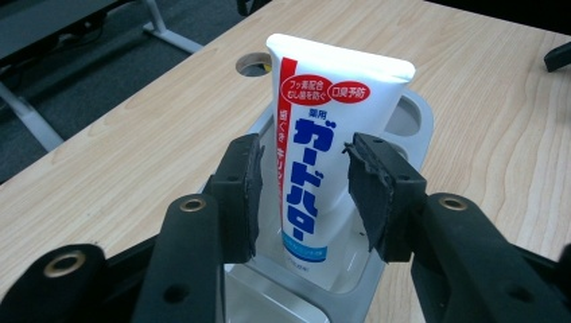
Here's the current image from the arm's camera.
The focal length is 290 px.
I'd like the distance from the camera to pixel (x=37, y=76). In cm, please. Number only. 148.0
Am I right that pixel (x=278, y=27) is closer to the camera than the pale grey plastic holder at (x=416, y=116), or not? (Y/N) N.
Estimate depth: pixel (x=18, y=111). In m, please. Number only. 1.272
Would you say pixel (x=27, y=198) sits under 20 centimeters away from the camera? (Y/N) N.
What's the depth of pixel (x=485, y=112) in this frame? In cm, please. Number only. 29.4
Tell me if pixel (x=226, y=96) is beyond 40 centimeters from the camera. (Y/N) N.
